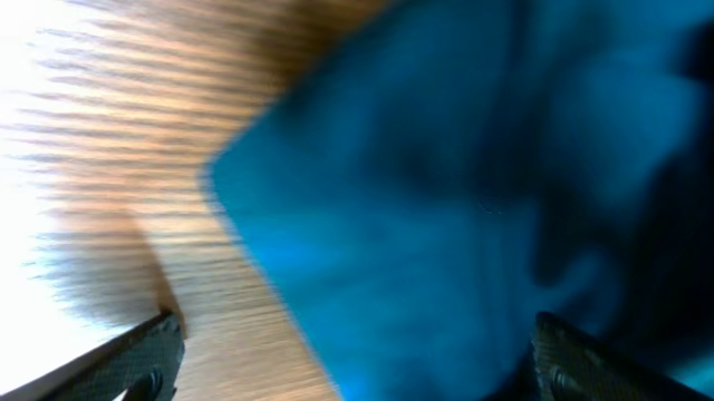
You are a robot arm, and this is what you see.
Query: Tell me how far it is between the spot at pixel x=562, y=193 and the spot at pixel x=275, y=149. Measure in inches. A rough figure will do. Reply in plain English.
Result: About 4 inches, straight-line.
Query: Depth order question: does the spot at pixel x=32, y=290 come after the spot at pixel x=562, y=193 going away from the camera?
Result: nope
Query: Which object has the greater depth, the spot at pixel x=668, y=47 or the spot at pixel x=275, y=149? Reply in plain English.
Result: The farther one is the spot at pixel x=668, y=47.
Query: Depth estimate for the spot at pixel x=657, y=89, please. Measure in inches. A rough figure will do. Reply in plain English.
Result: Around 4 inches.
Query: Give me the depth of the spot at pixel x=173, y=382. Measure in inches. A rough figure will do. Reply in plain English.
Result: Around 4 inches.
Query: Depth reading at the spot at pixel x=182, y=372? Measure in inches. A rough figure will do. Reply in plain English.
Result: Roughly 4 inches from the viewpoint.
